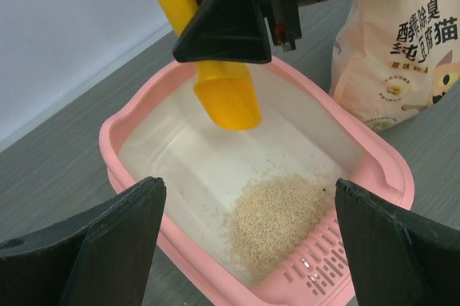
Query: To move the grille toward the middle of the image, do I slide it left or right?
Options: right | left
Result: left
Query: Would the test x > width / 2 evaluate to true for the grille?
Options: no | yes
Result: yes
